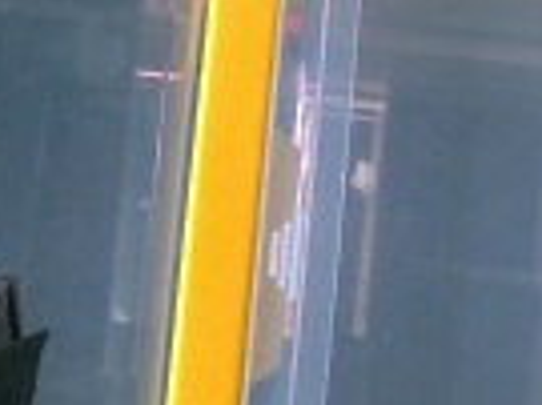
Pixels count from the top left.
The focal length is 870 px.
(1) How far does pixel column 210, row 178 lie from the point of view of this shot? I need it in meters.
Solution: The camera is 0.144 meters from pixel column 210, row 178.
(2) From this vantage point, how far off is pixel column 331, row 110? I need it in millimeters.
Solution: I'd say 135 millimeters.
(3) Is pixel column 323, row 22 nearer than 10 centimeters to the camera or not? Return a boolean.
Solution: False
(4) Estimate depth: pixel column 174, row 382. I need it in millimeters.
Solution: The camera is 141 millimeters from pixel column 174, row 382.
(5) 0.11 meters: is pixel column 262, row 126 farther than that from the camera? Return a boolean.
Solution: True
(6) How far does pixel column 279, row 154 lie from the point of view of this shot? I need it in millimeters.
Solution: Depth: 140 millimeters.
